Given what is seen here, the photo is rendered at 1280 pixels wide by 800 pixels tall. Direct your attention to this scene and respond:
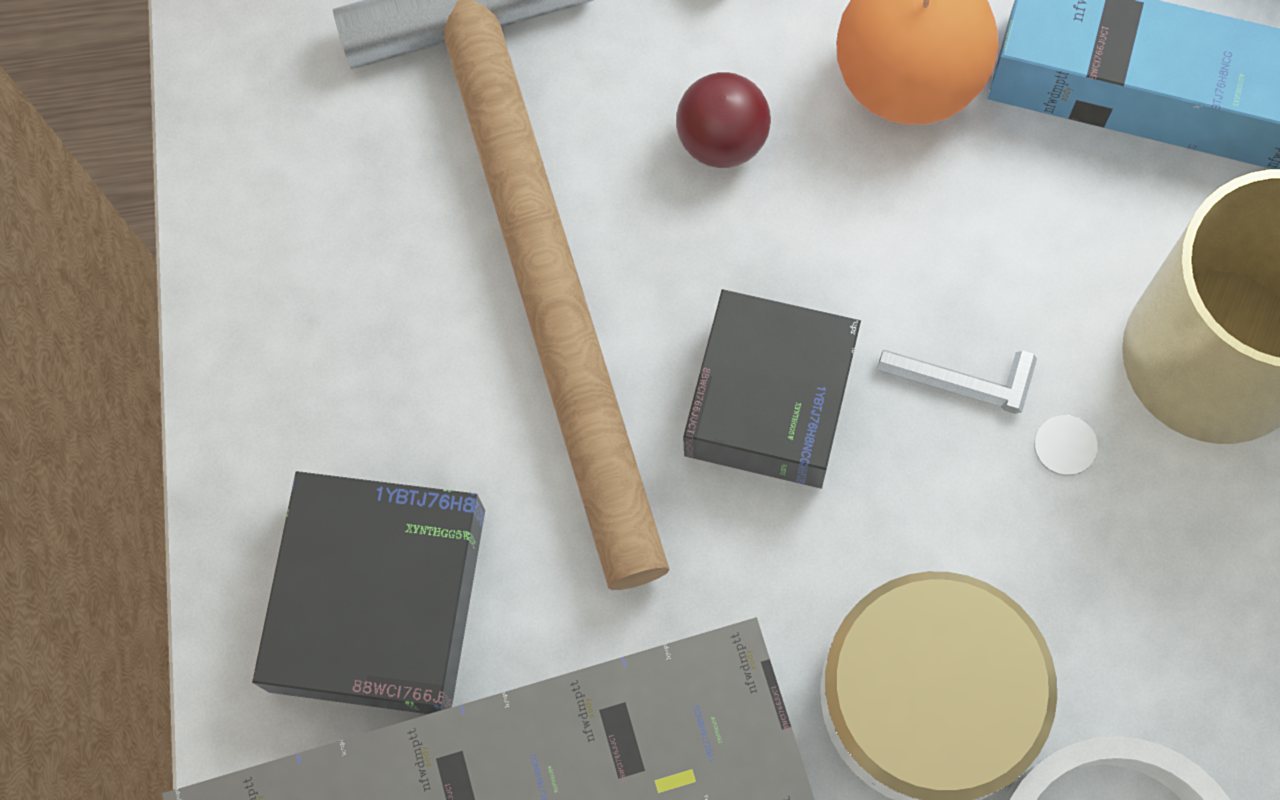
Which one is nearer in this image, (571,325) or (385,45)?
(571,325)

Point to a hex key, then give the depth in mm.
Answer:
[966, 382], 688 mm

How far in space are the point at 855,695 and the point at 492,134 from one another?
0.274 meters

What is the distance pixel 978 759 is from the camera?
2.021 feet

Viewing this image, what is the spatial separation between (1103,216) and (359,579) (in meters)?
0.341

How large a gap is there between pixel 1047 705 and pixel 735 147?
254 mm

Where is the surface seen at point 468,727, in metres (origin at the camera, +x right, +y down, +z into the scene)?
(-0.063, 0.121, 0.629)

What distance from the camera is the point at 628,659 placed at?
0.635 metres

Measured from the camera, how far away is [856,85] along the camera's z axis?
70.2cm

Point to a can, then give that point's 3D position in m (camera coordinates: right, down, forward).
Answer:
(938, 688), at (0.109, 0.105, 0.624)

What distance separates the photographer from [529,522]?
0.686 m

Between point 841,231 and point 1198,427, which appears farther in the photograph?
point 841,231

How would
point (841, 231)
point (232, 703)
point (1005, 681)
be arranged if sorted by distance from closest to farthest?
point (1005, 681), point (232, 703), point (841, 231)

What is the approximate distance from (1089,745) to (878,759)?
7.9 centimetres

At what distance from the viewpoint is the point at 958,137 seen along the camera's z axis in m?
0.730

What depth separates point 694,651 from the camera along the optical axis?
24.98 inches

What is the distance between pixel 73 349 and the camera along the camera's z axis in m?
1.350

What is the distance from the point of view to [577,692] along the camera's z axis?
0.632 m

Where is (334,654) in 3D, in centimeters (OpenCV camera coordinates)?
(-11.5, 9.6, 64.4)
